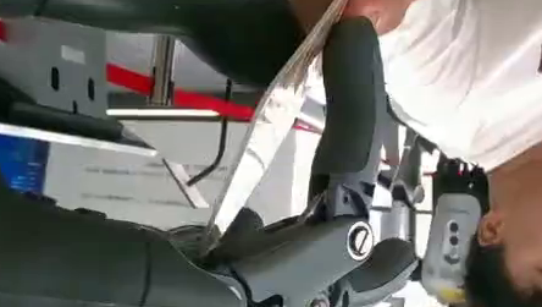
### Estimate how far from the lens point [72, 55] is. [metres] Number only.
1.1

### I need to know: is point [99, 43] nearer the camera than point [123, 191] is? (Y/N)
Y

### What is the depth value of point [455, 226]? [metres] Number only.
1.7

